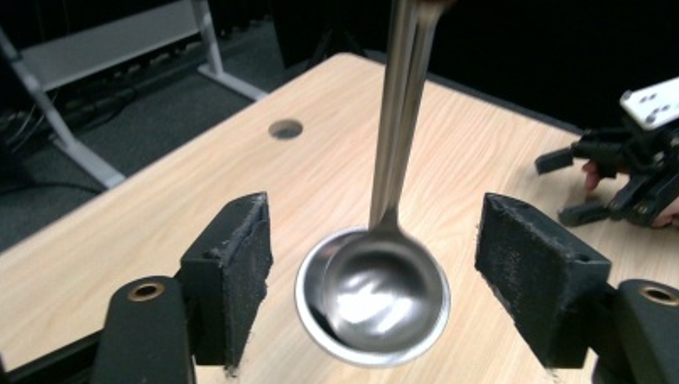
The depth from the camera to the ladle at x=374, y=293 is 35 cm.
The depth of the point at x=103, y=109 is 168 cm.
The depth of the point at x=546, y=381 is 30 cm.
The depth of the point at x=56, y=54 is 133 cm.
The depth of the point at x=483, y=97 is 147 cm.
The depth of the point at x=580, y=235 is 40 cm.
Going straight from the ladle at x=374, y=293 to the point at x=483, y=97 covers 134 cm.
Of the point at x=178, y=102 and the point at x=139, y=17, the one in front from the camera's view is the point at x=139, y=17.
